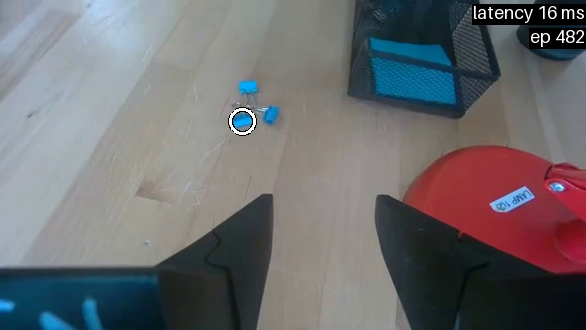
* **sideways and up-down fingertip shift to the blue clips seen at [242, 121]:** 5.0cm to the left; 0.2cm up
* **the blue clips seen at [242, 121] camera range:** 24.6cm
